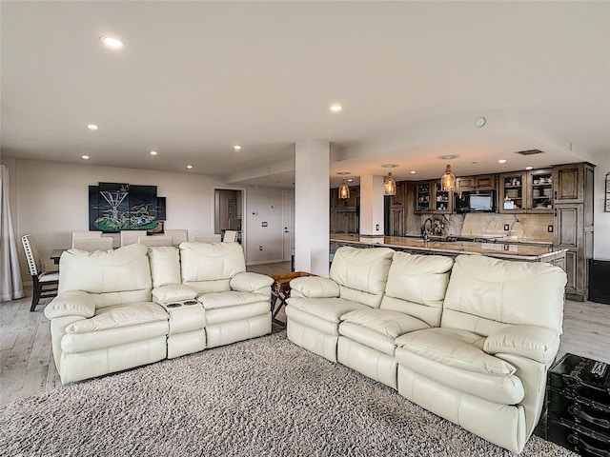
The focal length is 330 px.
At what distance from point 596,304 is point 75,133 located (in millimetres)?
8283

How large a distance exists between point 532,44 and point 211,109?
2784mm

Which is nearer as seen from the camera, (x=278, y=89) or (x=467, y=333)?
(x=467, y=333)

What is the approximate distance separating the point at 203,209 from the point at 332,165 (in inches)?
174

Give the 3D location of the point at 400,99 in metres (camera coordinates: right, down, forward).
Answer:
(0.91, -1.23, 3.17)

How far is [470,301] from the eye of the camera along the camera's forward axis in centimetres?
256

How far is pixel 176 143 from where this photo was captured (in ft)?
16.6

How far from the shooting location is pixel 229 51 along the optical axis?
227 centimetres

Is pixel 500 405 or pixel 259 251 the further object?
pixel 259 251

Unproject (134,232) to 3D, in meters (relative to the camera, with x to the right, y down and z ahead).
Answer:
(-3.07, 0.08, 6.01)

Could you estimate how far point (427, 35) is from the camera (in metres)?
2.05

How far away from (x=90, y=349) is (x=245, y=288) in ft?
5.08

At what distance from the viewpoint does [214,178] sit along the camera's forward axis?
888 centimetres

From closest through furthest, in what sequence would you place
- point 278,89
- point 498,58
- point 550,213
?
point 498,58
point 278,89
point 550,213

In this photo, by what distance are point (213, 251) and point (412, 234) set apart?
6.00 meters

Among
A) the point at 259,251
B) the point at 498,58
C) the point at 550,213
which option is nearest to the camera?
the point at 498,58

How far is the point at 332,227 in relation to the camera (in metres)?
11.0

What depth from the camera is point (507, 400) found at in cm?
185

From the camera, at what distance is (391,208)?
28.9ft

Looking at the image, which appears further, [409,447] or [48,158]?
[48,158]

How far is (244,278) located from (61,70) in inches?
98.5

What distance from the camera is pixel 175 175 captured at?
8297 millimetres

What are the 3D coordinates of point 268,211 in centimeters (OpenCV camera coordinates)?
(-108, -49, 984)
